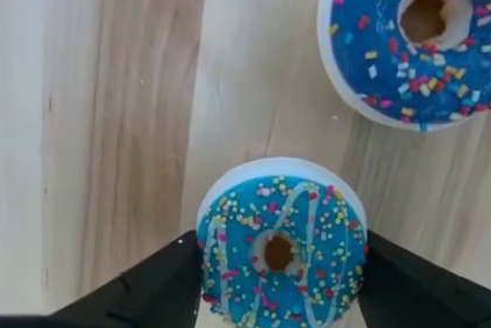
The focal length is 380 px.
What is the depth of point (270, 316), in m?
0.089
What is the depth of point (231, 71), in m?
0.098
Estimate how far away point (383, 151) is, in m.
0.100
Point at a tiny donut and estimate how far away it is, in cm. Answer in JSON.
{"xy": [280, 213], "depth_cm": 8.5}
